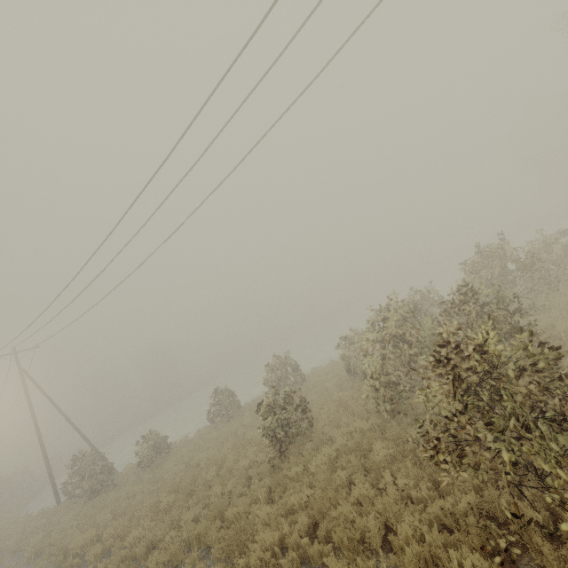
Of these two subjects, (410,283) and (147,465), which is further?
(410,283)

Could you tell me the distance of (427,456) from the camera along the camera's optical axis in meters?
5.07

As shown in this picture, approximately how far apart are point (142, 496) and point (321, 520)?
38.5ft

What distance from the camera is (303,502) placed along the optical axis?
25.2ft

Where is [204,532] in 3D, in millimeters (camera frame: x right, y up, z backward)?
(-2323, -7280, -8305)

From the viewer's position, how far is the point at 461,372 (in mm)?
4707

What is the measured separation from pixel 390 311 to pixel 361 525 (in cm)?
627

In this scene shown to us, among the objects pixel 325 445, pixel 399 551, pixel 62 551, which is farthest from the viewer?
pixel 62 551

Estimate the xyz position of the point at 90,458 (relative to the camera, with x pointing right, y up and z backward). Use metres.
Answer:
(-13.58, -12.21, -19.89)

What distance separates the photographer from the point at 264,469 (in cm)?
1005

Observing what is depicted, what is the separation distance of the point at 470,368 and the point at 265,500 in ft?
25.7

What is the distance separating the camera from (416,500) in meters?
6.15

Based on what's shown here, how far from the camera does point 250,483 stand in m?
10.7

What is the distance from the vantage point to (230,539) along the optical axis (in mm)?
6875

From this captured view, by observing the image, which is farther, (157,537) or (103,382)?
(103,382)

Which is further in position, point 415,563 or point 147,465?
point 147,465

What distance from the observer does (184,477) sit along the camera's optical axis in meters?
12.8

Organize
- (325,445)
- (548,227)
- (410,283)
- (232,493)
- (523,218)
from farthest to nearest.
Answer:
(523,218)
(410,283)
(548,227)
(232,493)
(325,445)

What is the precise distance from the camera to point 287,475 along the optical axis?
9359 millimetres
